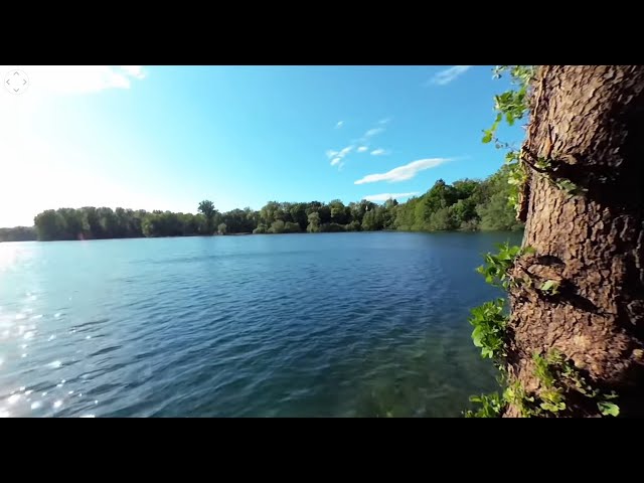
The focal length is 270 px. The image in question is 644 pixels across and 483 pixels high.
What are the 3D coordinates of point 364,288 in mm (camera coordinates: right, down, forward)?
(2333, 2553, 14539)

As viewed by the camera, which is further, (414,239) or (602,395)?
(414,239)

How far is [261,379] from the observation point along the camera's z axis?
20.7 ft

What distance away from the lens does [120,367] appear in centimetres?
722

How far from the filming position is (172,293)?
50.3ft

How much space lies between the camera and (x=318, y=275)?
755 inches

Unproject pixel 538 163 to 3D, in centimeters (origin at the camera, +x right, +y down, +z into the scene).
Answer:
(142, -51, 175)

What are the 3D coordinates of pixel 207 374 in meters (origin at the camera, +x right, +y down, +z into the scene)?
(-2.83, 3.31, 6.61)

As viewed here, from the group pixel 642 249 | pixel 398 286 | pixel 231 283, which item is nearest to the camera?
pixel 642 249

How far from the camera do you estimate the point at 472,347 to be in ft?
23.6

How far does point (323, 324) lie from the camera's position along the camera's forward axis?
965 cm

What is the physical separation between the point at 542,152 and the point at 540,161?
0.15 m

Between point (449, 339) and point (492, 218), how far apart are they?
5411 centimetres

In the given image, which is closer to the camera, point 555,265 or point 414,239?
point 555,265

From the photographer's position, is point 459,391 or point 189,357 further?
point 189,357

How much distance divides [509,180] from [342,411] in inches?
192

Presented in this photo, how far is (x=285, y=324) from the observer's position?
32.2 ft

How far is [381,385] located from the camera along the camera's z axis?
5824 millimetres

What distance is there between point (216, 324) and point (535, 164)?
10512mm

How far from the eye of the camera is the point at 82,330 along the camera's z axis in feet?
34.1

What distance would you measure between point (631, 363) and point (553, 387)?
1.41 ft

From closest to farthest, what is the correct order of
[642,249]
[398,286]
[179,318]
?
[642,249]
[179,318]
[398,286]

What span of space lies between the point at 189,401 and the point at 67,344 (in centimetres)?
687
